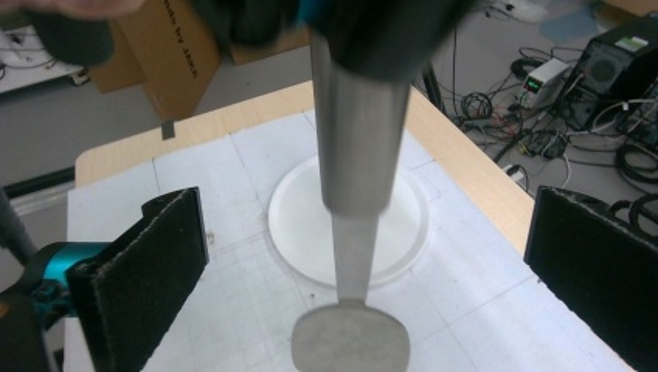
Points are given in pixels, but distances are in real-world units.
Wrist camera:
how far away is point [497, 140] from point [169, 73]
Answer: approx 136.2cm
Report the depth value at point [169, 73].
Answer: Looks like 132.9cm.
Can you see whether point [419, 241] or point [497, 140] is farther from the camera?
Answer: Point [497, 140], it's more distant.
